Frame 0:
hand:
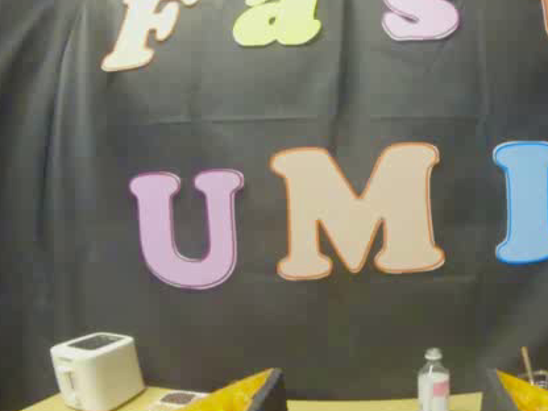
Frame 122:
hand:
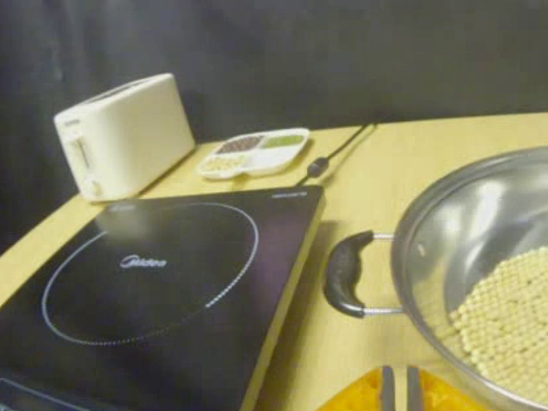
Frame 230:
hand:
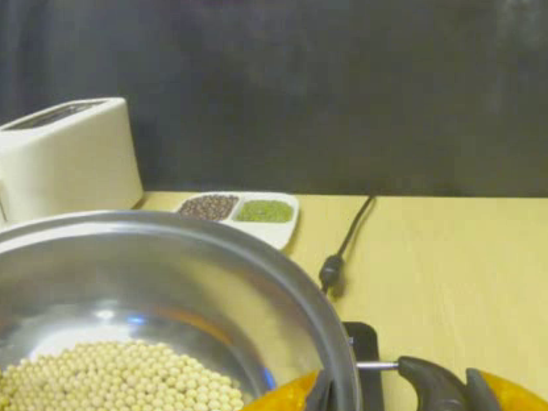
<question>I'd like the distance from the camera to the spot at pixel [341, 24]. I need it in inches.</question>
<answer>About 18.6 inches.</answer>
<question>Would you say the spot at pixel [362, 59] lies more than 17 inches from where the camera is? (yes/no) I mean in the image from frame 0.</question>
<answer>Yes.</answer>
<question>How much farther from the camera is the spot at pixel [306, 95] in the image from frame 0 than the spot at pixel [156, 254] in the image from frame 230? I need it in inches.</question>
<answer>28.1 inches.</answer>
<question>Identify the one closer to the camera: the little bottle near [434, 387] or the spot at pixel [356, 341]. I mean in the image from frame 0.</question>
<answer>The little bottle near [434, 387].</answer>
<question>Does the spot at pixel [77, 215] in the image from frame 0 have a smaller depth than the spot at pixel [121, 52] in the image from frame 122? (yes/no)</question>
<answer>No.</answer>
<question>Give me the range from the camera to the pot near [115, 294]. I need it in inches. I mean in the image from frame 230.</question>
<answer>About 10.3 inches.</answer>
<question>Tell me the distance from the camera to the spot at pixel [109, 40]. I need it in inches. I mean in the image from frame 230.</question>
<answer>About 21.0 inches.</answer>
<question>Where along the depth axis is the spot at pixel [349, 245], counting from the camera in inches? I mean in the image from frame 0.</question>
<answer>About 35.6 inches.</answer>
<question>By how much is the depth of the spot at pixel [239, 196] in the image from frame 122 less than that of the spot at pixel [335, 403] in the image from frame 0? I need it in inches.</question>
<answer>18.8 inches.</answer>
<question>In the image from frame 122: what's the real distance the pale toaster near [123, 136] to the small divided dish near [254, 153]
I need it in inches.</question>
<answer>About 8.0 inches.</answer>
